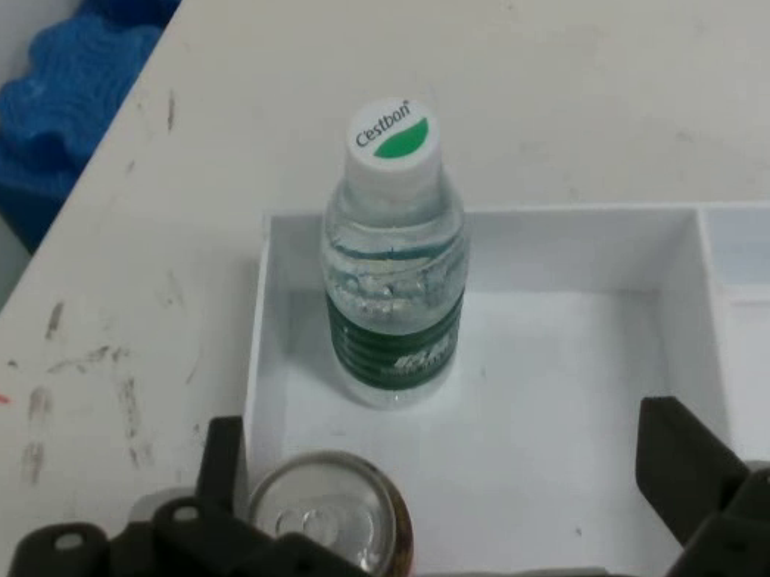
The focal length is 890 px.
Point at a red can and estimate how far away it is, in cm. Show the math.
Location: (330, 518)
Endpoints: (266, 476), (411, 535)
Span in the image = √((411 - 266)² + (535 - 476)²) = 157 px
Real span ≈ 5.4 cm
Depth = focal length × real span / span in the image = 890 × 5.4 / 157 = 30.6 cm
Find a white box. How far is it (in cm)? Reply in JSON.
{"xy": [535, 418], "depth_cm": 43.1}
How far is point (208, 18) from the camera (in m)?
0.59
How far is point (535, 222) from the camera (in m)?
0.40
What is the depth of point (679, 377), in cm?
41.4
